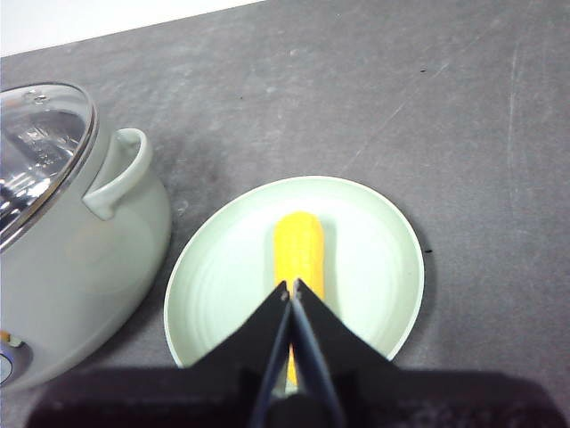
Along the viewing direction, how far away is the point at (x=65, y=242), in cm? Roughly 26.6 cm.
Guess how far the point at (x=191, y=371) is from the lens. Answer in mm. Estimated at 57 mm.
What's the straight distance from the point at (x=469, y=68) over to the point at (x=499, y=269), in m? 0.257 m or so.
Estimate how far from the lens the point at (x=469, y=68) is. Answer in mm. Maybe 446 mm.
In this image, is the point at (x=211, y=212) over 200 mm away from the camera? yes
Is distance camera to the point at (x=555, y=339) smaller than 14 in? yes
